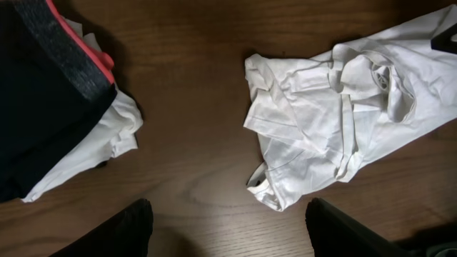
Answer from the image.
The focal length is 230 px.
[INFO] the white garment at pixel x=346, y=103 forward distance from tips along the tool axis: 31 cm
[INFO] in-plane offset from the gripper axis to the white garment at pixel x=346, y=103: 20 cm right; 6 cm down
